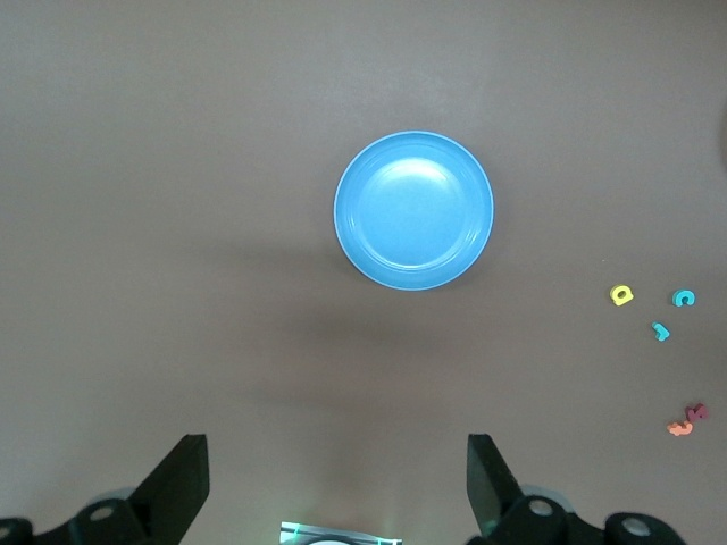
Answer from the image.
**Question:** How far is the blue plate at (x=412, y=207) from my fingertips?
A) 0.431 m B) 1.948 m C) 0.916 m
**Answer:** A

